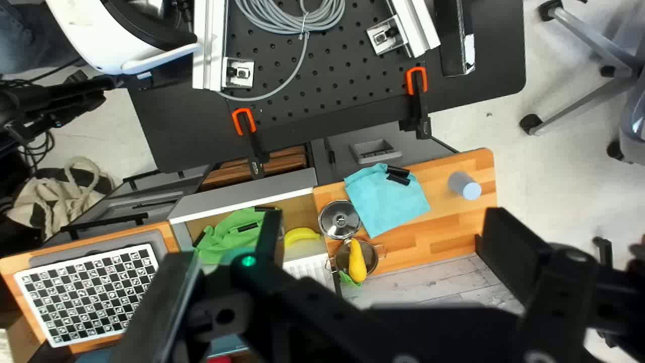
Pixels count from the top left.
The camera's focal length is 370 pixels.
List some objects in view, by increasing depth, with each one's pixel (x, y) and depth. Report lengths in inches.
- blue cloth: [382, 204], 30.1 in
- yellow squash: [357, 266], 31.5 in
- black and white checkerboard: [96, 296], 32.0 in
- metal pot lid: [338, 220], 32.0 in
- metal pot: [371, 256], 32.7 in
- green cloth: [242, 228], 35.7 in
- yellow banana: [295, 234], 36.5 in

